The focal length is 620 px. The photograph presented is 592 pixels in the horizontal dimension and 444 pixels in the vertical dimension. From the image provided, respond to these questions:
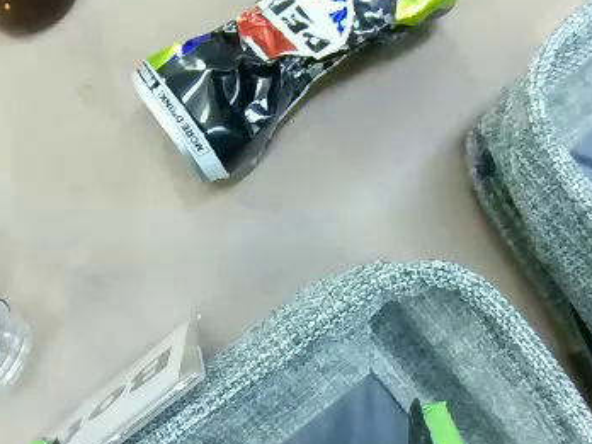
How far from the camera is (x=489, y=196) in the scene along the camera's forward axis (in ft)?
0.792

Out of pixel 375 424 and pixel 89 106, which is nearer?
pixel 375 424

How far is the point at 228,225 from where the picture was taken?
9.97 inches

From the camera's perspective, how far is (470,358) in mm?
186

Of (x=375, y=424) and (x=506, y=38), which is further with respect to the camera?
(x=506, y=38)

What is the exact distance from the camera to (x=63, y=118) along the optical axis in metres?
0.264

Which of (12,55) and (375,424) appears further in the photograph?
(12,55)

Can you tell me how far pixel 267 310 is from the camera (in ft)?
0.807

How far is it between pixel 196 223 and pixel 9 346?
0.094m

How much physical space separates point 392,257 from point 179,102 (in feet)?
0.345

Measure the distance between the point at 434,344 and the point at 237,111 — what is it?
0.104 meters

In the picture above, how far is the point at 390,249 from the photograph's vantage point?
0.822ft

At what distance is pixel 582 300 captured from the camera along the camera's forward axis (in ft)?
0.606

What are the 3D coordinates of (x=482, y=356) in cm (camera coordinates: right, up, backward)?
(5.8, -4.0, -18.2)

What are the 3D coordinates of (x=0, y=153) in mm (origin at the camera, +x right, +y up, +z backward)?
(-135, 34, -261)

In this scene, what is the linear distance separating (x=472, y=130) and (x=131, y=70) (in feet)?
0.498

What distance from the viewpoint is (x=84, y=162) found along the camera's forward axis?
10.21 inches

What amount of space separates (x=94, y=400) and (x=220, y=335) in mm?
57

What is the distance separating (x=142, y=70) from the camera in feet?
0.697

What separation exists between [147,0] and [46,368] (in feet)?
0.575

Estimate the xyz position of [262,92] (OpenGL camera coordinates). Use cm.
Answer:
(-1.1, 4.6, -21.8)
